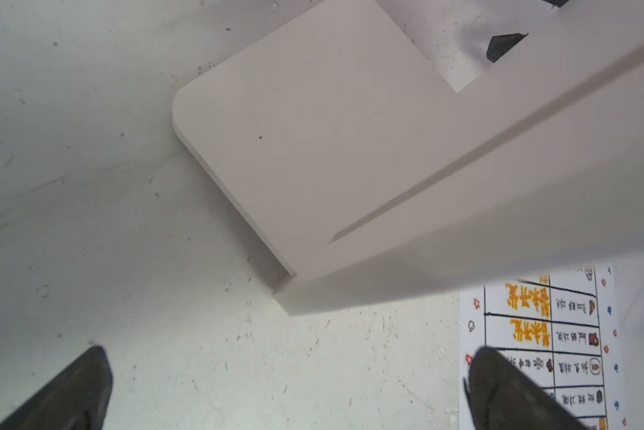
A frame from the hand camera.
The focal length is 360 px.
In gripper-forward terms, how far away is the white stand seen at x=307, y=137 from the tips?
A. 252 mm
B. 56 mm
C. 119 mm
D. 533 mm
C
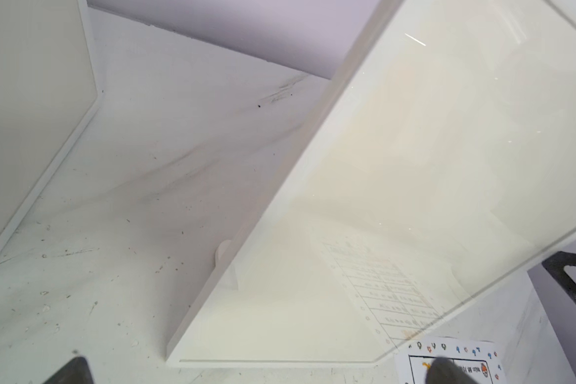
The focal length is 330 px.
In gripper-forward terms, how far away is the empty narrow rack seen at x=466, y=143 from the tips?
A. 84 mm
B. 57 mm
A
